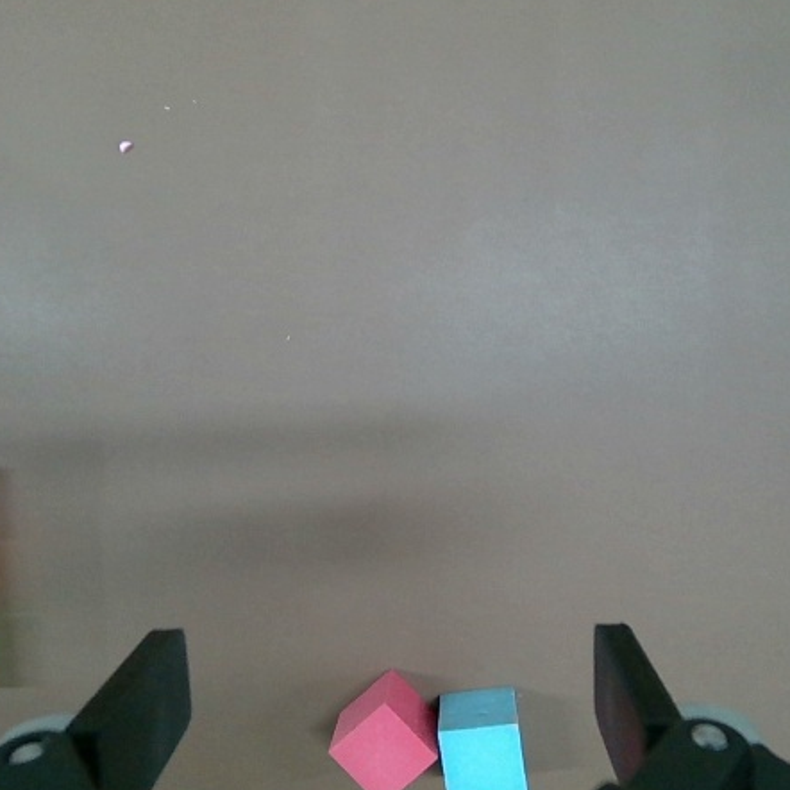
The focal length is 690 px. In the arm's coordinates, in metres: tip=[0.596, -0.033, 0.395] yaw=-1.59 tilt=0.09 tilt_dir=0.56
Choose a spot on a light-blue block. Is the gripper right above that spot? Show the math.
Light-blue block: at (479, 733)
Where the gripper would land: (445, 438)
Offset right in the image: about 0.023 m
Offset up in the image: about -0.219 m
Image right, in the arm's axes = (cos(yaw), sin(yaw)) = (cos(-1.59), sin(-1.59)) = (-0.019, -1.000)
Image up, in the arm's axes = (-sin(yaw), cos(yaw)) = (1.000, -0.019)
Move = offset right * image right + offset up * image up = 0.023 * (-0.019, -1.000) + (-0.219) * (1.000, -0.019) = (-0.219, -0.019) m
New position = tip + move = (0.596, -0.033) + (-0.219, -0.019) = (0.377, -0.052) m
Distance to move = sqrt((-0.219)^2 + (-0.019)^2) = 0.220 m
Lined up (within 0.02 m)? 0.220 >= 0.02, so no
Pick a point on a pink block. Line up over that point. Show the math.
Pink block: at (385, 742)
Where the gripper would land: (445, 438)
Offset right in the image: about -0.048 m
Offset up in the image: about -0.224 m
Image right, in the arm's axes = (cos(yaw), sin(yaw)) = (cos(-1.59), sin(-1.59)) = (-0.019, -1.000)
Image up, in the arm's axes = (-sin(yaw), cos(yaw)) = (1.000, -0.019)
Move = offset right * image right + offset up * image up = -0.048 * (-0.019, -1.000) + (-0.224) * (1.000, -0.019) = (-0.223, 0.052) m
New position = tip + move = (0.596, -0.033) + (-0.223, 0.052) = (0.373, 0.019) m
Distance to move = sqrt((-0.223)^2 + 0.052^2) = 0.229 m
Lined up before the move (within 0.02 m)? 0.229 >= 0.02, so no
